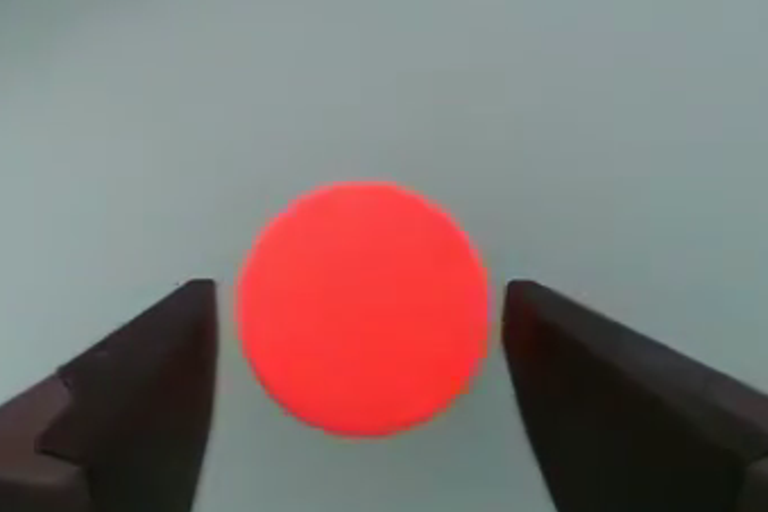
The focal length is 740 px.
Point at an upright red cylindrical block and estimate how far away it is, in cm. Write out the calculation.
Location: (361, 306)
Edges: (234, 310), (488, 310)
Span in pixels = 488 − 234 = 254 px
Actual span ≈ 3.0 cm
Depth = focal length × actual span / span in pixels = 740 × 3.0 / 254 = 8.7 cm
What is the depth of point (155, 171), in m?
0.142
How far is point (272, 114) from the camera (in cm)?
14.2
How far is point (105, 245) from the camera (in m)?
0.141
